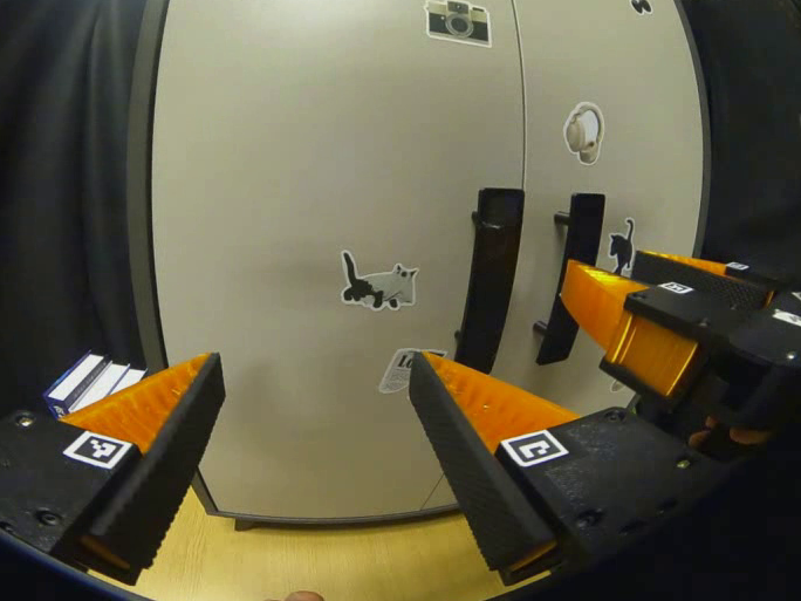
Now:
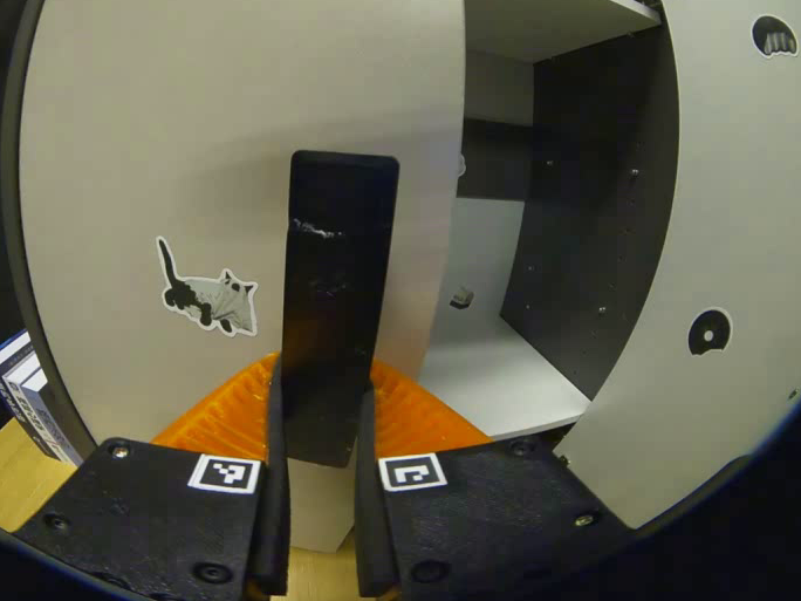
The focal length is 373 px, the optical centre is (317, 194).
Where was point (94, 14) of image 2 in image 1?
[294, 89]
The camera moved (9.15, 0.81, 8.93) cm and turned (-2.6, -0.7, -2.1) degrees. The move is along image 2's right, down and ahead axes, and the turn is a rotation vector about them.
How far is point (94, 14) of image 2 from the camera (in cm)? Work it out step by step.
Match in image 1: (294, 89)
Lens distortion: too large to triangulate
Depth by eye ≈ 12.7 cm
